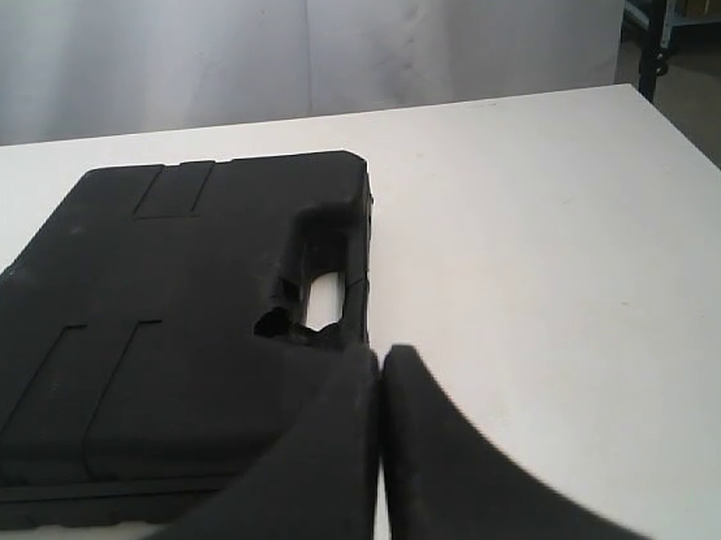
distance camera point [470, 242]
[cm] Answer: ~47.0 centimetres
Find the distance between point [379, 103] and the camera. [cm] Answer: ~82.7 centimetres
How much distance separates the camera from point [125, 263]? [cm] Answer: ~37.9 centimetres
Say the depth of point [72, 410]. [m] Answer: ~0.289 metres
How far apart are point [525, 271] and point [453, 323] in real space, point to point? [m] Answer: ~0.072 metres
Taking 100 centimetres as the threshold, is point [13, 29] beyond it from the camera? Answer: no
